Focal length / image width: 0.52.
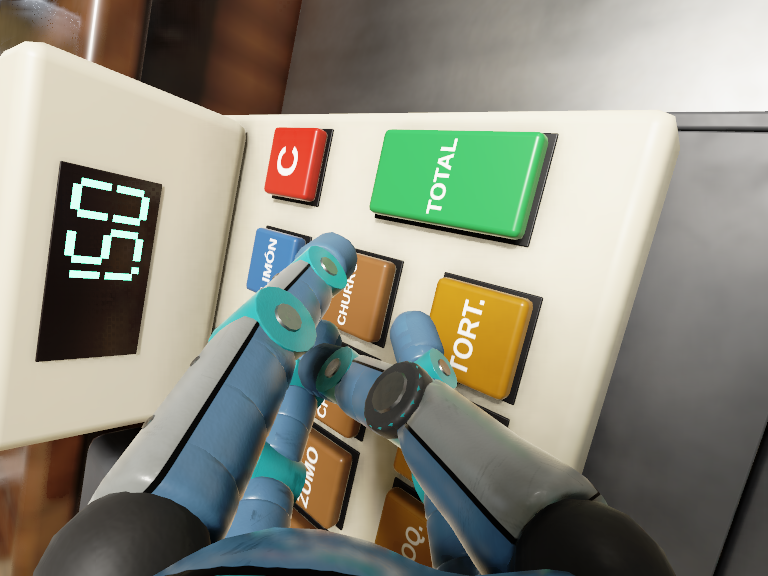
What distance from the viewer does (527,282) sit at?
0.168m

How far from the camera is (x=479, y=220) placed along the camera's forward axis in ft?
0.557

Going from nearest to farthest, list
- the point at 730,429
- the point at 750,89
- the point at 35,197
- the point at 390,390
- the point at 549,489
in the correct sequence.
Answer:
1. the point at 549,489
2. the point at 390,390
3. the point at 730,429
4. the point at 35,197
5. the point at 750,89

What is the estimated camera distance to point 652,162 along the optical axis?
144 millimetres

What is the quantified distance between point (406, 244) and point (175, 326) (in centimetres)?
17.9

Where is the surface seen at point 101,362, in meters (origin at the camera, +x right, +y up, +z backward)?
(-0.173, -0.046, -0.251)

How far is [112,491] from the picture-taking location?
4.5 centimetres

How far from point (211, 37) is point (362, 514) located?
1.510ft

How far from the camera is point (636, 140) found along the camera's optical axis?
5.75 inches

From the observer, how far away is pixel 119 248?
9.53 inches

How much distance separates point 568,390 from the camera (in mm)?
156

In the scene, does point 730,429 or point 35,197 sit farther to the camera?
point 35,197

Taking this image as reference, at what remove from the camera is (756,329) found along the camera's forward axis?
15.1cm

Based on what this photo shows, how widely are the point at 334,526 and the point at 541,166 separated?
21.1 centimetres

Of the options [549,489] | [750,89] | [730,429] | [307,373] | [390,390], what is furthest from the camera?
[750,89]

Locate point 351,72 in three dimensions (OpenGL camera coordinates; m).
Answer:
(-0.034, 0.226, -0.430)

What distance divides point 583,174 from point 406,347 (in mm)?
97

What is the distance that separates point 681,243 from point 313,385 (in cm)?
15.6

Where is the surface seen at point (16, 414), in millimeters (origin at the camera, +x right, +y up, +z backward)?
(-202, -69, -225)

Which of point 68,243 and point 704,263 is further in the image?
point 68,243

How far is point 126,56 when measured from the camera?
1.055 feet

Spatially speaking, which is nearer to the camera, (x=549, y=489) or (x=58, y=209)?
(x=549, y=489)

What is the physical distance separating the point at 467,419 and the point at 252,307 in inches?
1.62
